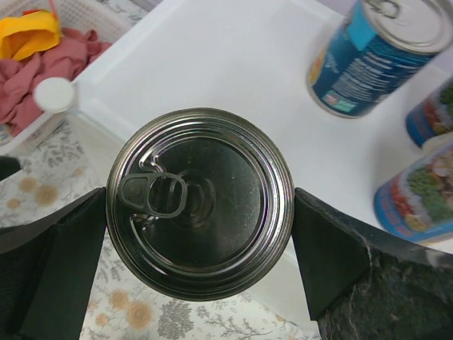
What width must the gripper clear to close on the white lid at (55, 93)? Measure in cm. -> 3.7 cm
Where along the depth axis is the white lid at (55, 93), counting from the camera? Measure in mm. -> 290 mm
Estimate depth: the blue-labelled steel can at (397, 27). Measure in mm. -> 254 mm
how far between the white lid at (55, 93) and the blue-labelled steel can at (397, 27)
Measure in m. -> 0.302 m
